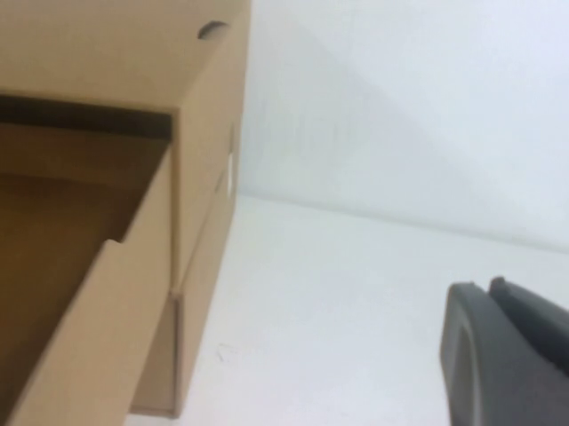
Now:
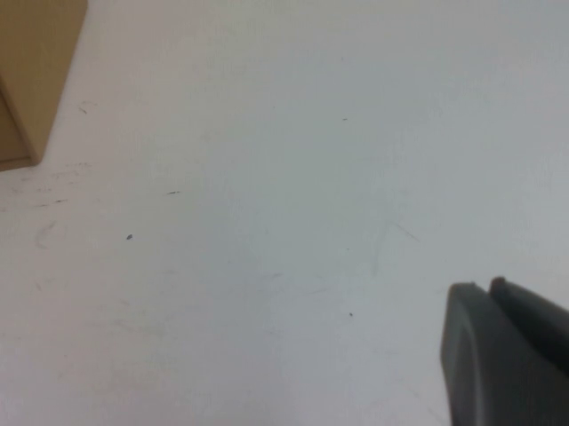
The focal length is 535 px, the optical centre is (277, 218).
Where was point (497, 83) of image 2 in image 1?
out of view
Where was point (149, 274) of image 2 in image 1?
out of view
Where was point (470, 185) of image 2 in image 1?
out of view
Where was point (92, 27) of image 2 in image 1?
[242, 240]
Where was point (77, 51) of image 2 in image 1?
[227, 269]
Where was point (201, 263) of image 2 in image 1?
out of view
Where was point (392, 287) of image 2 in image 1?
out of view
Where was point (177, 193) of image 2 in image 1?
out of view
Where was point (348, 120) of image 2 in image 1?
out of view
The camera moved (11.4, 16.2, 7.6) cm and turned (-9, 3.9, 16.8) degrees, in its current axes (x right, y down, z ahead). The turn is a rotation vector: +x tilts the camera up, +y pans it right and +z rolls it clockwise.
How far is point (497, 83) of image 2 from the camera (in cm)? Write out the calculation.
Same point in image 1: out of view, so can't triangulate
Depth by eye ≈ 43.4 cm
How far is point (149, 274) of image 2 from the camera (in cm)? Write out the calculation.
Same point in image 1: out of view, so can't triangulate
Depth by eye ≈ 31.8 cm
